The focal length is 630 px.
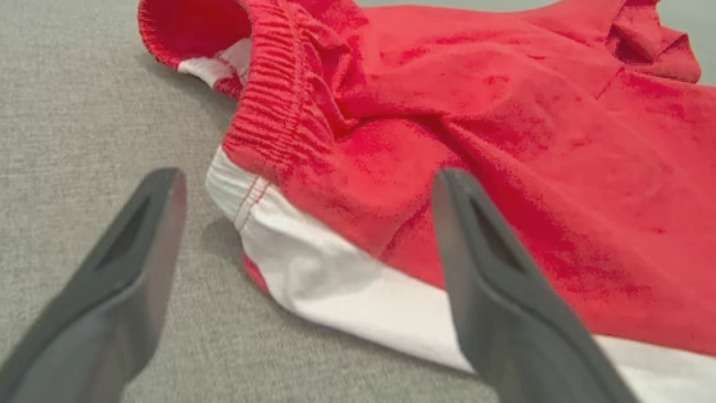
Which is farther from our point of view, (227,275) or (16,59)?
(16,59)

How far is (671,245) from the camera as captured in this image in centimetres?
24.7

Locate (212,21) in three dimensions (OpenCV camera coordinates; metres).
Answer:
(-0.060, -0.075, 0.250)

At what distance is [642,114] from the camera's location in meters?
0.30

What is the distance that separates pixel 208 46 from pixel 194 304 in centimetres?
12.3

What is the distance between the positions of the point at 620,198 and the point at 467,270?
181 millimetres

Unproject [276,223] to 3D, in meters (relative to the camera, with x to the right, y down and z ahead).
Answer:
(-0.022, 0.006, 0.171)

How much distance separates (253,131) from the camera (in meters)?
0.17

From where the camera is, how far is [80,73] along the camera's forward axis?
247 millimetres

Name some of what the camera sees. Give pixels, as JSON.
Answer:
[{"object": "shorts", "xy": [596, 199]}]

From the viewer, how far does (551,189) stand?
0.21 m

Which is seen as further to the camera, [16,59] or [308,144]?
[16,59]

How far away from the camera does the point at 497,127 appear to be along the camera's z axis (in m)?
0.22

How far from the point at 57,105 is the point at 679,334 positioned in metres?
0.23

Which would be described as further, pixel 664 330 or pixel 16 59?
pixel 16 59

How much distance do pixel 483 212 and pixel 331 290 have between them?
90 millimetres

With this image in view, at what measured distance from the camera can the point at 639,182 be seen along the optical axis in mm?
256

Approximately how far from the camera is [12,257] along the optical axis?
0.17m
